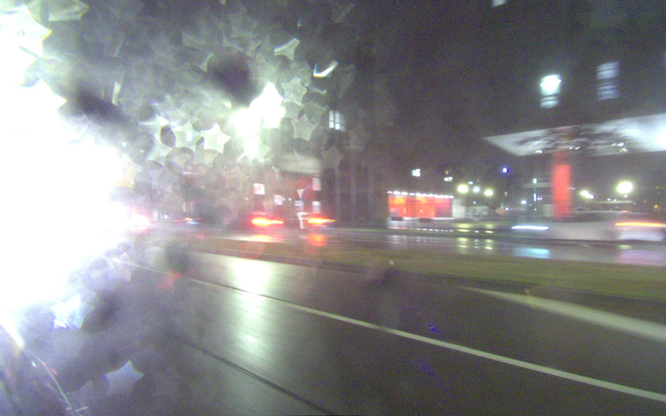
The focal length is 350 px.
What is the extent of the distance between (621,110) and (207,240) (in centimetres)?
2052

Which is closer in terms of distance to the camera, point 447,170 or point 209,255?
point 209,255

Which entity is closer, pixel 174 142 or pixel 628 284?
pixel 628 284

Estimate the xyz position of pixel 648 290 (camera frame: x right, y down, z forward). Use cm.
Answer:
(478, 121, 516)

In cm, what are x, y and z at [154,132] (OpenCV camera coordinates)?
(-2519, -1045, 5033)

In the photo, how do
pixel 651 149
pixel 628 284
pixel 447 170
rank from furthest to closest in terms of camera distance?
1. pixel 447 170
2. pixel 651 149
3. pixel 628 284

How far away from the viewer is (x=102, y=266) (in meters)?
9.76

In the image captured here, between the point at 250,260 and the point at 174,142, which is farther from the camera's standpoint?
the point at 174,142

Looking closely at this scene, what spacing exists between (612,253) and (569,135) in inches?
261

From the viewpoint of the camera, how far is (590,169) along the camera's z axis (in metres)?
17.6

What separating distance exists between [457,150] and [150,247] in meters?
18.0

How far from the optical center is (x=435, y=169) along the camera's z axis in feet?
84.0

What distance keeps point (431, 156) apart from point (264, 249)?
16.2m

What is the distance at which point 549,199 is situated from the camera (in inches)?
1373

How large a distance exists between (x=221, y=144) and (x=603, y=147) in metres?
46.0

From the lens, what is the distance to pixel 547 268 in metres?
7.37

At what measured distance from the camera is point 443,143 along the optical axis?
21.1 m

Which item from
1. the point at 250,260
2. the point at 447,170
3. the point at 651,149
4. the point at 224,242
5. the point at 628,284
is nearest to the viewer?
the point at 628,284

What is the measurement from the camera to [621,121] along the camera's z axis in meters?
19.1

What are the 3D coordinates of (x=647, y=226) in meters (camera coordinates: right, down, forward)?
(12.28, 0.74, 13.30)

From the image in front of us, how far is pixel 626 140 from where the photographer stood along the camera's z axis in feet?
54.6

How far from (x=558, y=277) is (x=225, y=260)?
327 inches

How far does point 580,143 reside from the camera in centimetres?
1797
